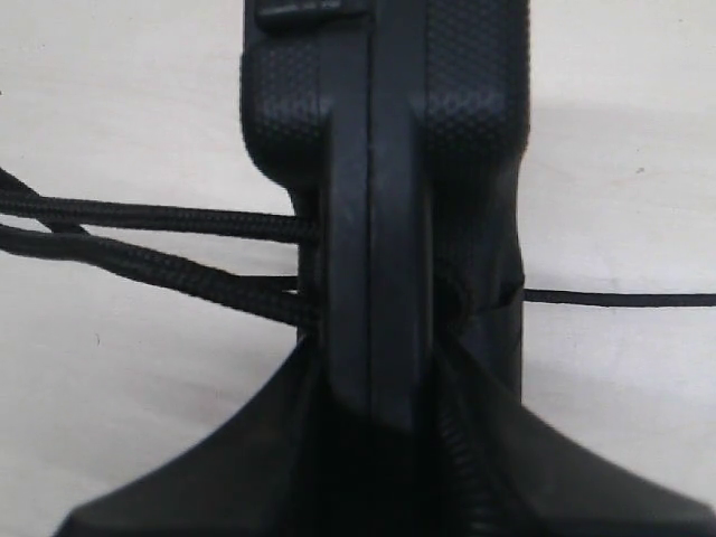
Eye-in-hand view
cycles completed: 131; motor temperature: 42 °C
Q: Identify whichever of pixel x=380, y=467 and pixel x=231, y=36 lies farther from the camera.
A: Pixel x=231, y=36, it's more distant.
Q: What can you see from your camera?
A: I can see a black object with a textured top, black cords and a pale surface behind them, with dark gripper parts at the bottom.
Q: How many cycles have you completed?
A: I have completed 131 cycles.
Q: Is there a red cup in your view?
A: No, there isn't.
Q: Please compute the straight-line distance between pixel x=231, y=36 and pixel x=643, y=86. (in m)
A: 0.244 m
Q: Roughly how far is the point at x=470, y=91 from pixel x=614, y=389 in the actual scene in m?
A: Just about 0.244 m.
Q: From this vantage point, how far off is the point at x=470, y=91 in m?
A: It's 0.100 m away.
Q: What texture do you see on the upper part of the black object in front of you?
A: It has a pattern of small raised bumps.
